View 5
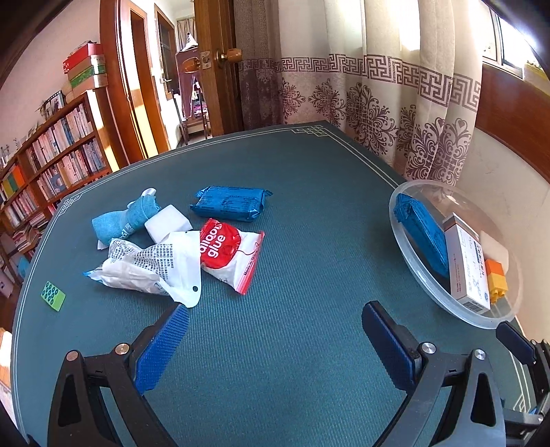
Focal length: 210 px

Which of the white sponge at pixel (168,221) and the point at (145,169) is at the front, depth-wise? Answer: The white sponge at pixel (168,221) is closer.
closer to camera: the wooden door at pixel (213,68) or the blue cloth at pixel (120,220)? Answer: Closer: the blue cloth
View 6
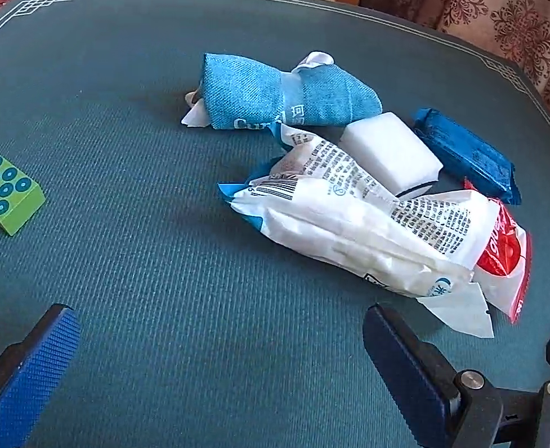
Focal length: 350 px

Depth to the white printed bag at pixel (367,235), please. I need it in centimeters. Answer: Maybe 14.1 centimeters.
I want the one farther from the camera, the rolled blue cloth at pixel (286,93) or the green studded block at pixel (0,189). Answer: I'd go with the rolled blue cloth.
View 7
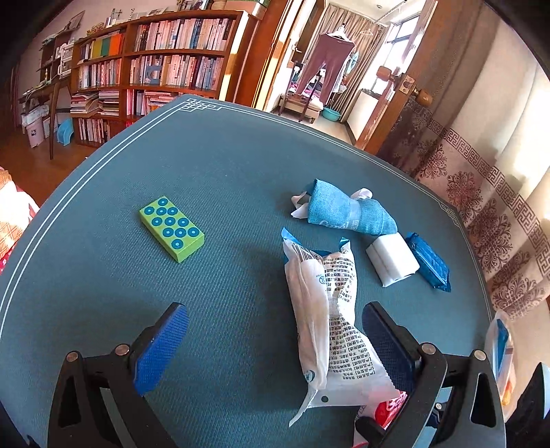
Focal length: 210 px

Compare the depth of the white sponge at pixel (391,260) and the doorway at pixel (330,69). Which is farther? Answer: Farther: the doorway
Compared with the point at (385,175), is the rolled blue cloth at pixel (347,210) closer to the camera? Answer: Yep.
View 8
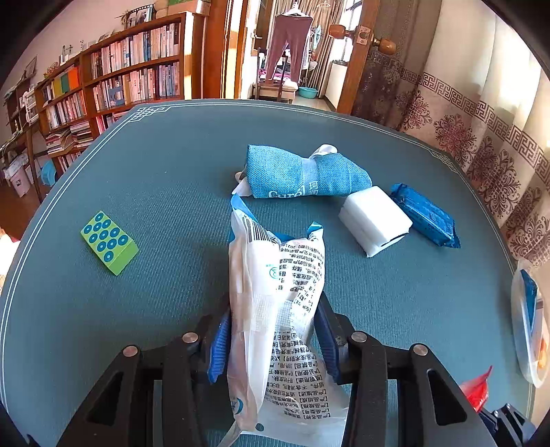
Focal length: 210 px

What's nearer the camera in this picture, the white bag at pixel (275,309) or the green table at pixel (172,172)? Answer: The white bag, by the look of it.
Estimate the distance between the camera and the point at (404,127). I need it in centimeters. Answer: It's 51.7 centimeters away.
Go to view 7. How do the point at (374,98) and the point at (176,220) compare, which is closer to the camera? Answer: I'd say the point at (176,220).
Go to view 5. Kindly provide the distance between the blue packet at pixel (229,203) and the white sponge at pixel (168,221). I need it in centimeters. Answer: That's roughly 7.4 centimeters.
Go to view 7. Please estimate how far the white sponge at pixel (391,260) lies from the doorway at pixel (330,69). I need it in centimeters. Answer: My estimate is 252.1 centimeters.
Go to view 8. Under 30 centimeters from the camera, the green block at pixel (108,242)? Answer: Yep.
